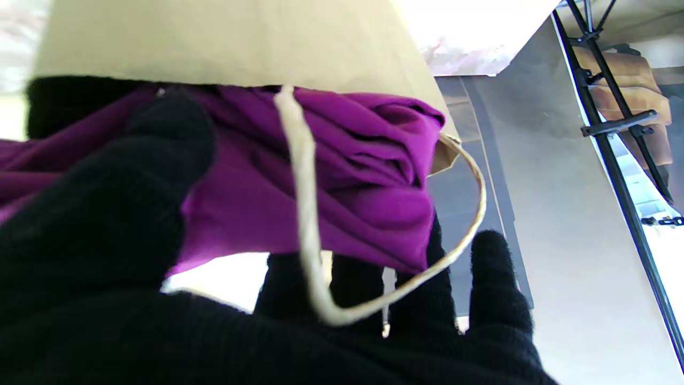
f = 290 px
**Question:** What's the range from the camera to point (583, 146) (inches)? Round it. Tell me briefly.
**Answer:** The distance between the lens and point (583, 146) is 22 inches.

**Question:** What's the range from the camera to point (595, 229) (inches)? Round it. Tell me briefly.
**Answer:** The distance between the lens and point (595, 229) is 20 inches.

**Question:** What's the range from the camera to point (552, 279) (inches)? Round it. Tell me briefly.
**Answer:** The distance between the lens and point (552, 279) is 19 inches.

